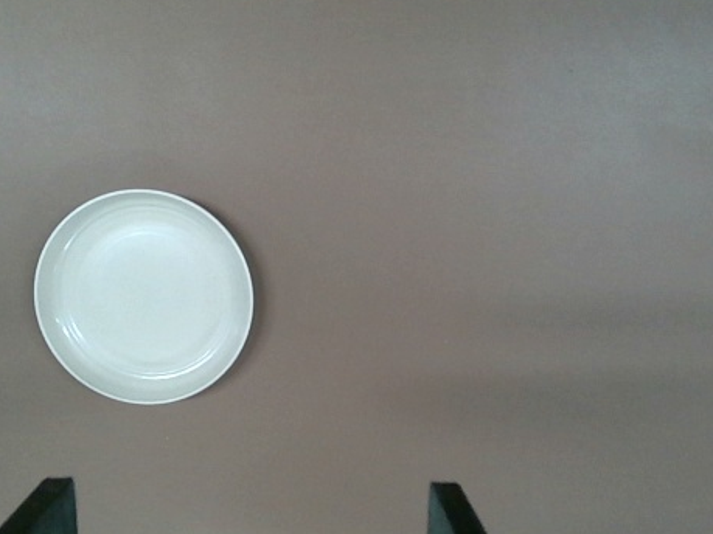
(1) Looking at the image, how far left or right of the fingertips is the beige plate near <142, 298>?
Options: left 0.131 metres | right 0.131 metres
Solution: left 0.131 metres
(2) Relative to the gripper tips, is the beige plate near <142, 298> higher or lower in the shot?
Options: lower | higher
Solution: higher
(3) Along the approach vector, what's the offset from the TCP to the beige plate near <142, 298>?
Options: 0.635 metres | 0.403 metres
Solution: 0.403 metres
